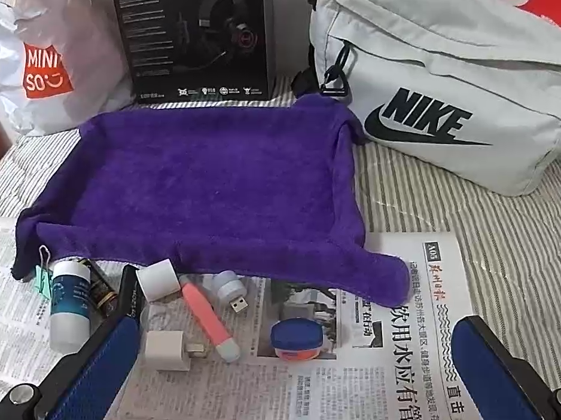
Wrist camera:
If objects were handed over in order from the top of the image to the bottom, which of the white roll or the white charger would be handed over first?
The white roll.
With the camera turning rightward, would whatever is at the centre of the current view leave the shot earlier or later than the white roll?
Later.
